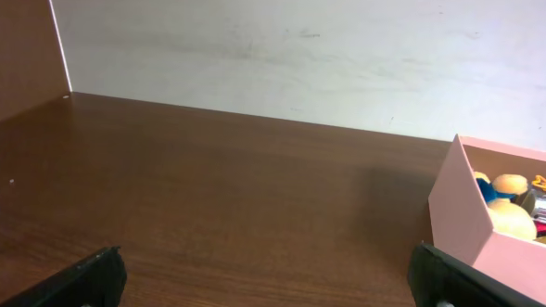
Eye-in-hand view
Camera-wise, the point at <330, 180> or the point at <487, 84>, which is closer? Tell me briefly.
The point at <330, 180> is closest.
